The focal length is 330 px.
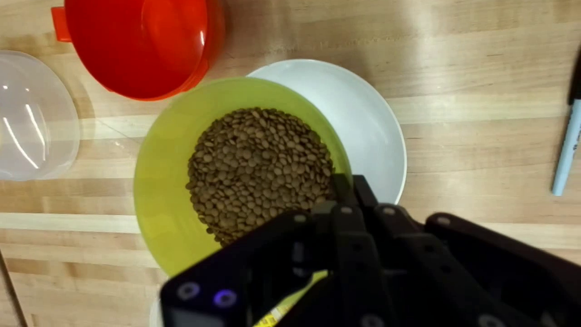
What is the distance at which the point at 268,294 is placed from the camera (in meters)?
0.107

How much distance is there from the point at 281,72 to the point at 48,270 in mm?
500

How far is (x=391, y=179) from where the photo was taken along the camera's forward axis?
11.53 inches

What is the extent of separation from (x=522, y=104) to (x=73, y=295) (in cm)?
64.7

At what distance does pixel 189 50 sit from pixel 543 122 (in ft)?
1.156

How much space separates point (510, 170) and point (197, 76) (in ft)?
1.000

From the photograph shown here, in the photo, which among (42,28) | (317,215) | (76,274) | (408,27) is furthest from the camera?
(76,274)

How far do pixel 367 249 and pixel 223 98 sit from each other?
13.6 centimetres

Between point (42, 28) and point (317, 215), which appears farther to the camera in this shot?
point (42, 28)

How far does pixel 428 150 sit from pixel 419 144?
0.011 meters

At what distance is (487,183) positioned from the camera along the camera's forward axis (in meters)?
0.329

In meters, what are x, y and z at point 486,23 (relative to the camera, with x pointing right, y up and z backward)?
(0.171, 0.122, -0.292)

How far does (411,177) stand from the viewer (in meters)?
0.344

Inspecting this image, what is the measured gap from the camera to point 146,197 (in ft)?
0.641

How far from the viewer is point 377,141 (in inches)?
12.25

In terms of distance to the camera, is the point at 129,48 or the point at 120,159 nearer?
the point at 129,48

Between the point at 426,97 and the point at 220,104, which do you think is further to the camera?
the point at 426,97

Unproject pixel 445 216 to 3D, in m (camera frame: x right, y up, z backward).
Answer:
(0.057, -0.020, -0.123)

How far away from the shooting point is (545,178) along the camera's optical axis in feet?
1.039

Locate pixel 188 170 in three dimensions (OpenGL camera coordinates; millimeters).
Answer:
(-66, -5, -215)

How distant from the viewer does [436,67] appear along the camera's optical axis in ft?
1.019

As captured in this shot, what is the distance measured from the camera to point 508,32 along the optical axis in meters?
0.290

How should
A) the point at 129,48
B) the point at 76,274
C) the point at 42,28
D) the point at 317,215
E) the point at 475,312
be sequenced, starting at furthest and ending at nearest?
1. the point at 76,274
2. the point at 42,28
3. the point at 129,48
4. the point at 317,215
5. the point at 475,312
